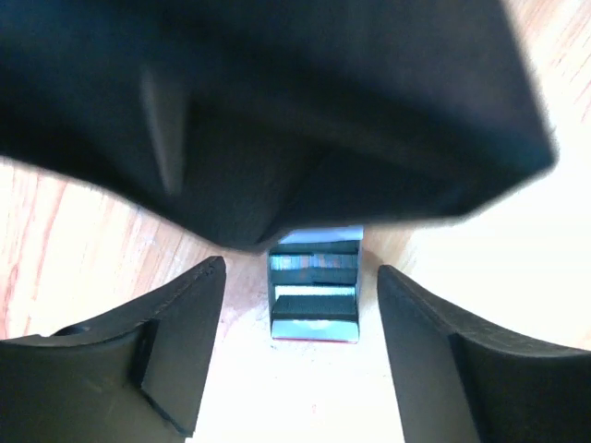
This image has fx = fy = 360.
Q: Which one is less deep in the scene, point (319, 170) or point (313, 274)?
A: point (319, 170)
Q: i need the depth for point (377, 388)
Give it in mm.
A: 170
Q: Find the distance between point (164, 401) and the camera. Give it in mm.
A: 88
